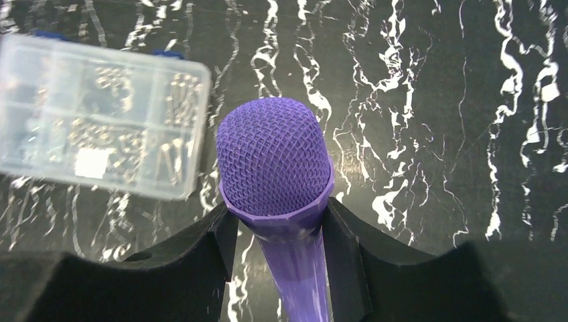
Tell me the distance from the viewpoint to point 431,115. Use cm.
Roughly 32.5 centimetres.
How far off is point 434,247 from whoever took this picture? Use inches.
Roughly 12.8 inches.
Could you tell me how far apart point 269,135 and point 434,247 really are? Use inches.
Roughly 11.7 inches.
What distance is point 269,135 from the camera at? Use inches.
Roughly 4.1 inches.
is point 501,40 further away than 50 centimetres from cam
No.
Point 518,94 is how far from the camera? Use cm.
Roughly 32.6 centimetres.
